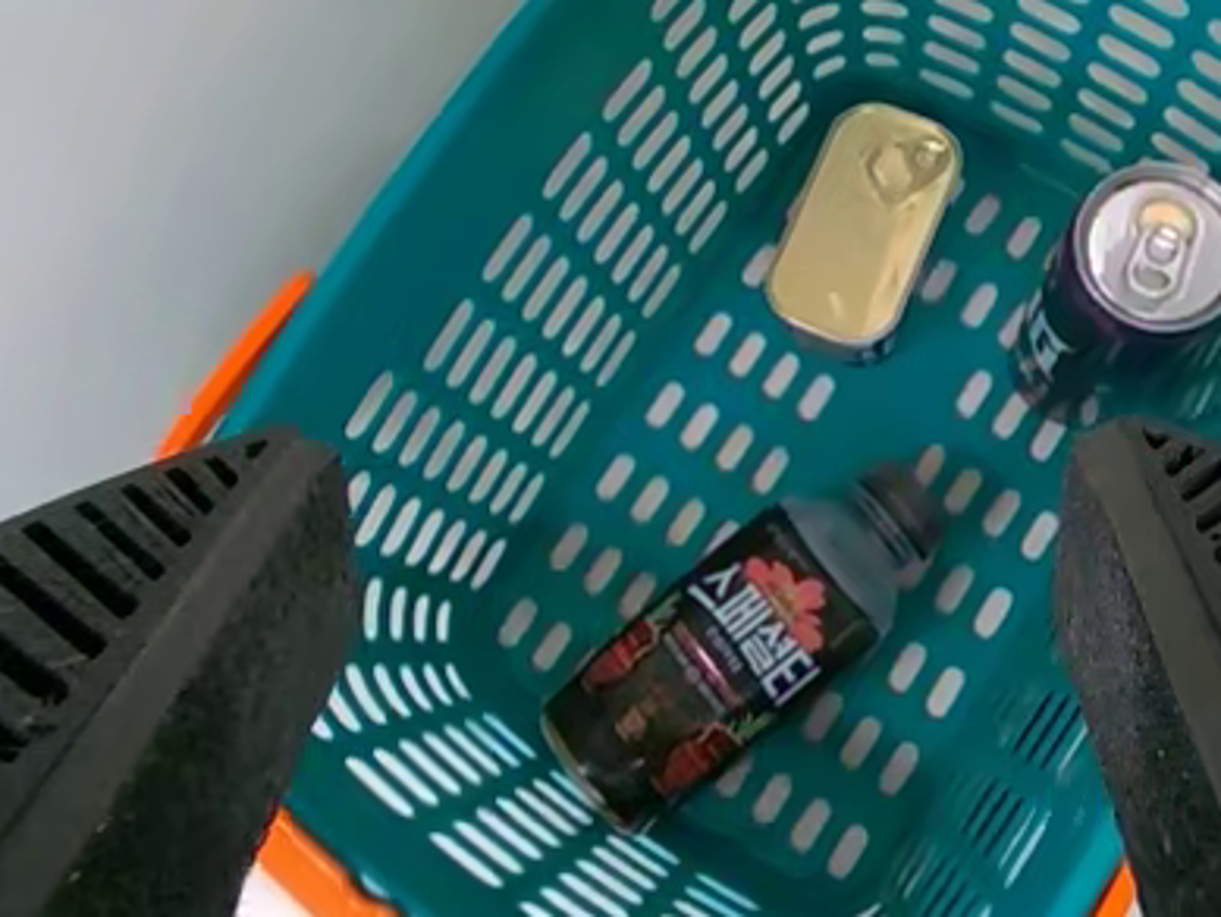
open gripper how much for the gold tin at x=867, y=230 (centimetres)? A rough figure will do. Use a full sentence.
A grasp on the gold tin at x=867, y=230 requires a jaw opening of about 6 centimetres.
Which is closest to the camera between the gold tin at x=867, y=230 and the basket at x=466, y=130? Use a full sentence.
Between the basket at x=466, y=130 and the gold tin at x=867, y=230, the nearer to the camera turns out to be the basket.
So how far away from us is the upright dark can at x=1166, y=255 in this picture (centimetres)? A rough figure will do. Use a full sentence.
In camera coordinates, the upright dark can at x=1166, y=255 has a depth of 38 centimetres.
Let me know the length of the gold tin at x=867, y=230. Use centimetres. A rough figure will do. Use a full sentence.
In the real world, the longest dimension of the gold tin at x=867, y=230 is about 10 centimetres.
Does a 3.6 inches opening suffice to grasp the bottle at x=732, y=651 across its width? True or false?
True.
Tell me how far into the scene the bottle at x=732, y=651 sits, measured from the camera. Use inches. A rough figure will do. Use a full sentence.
The distance from the camera to the bottle at x=732, y=651 is 17 inches.
